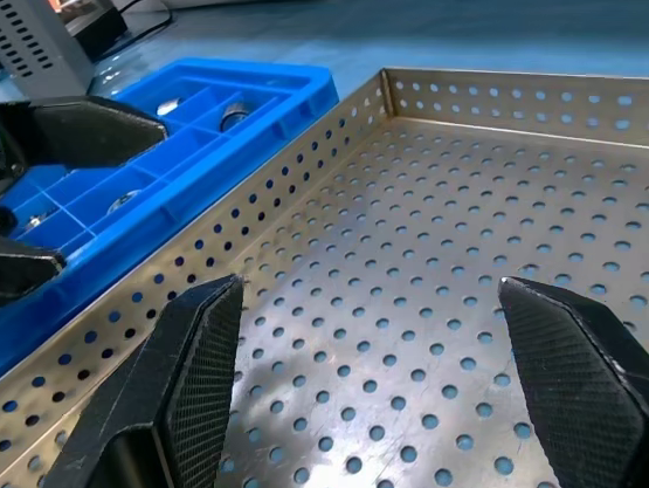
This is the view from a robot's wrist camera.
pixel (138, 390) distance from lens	6.2 cm.
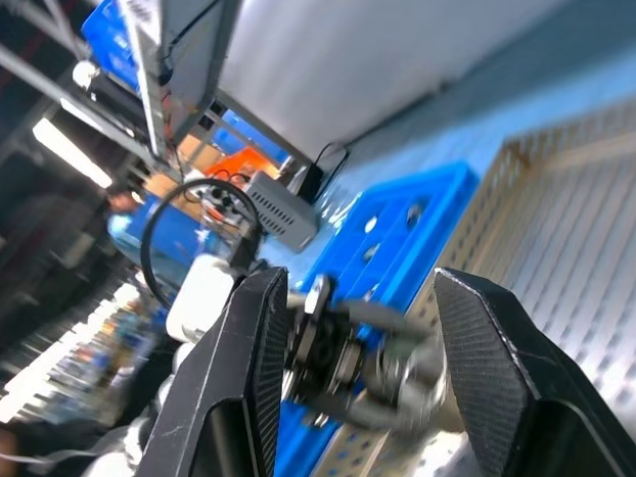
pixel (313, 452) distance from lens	30.8 cm.
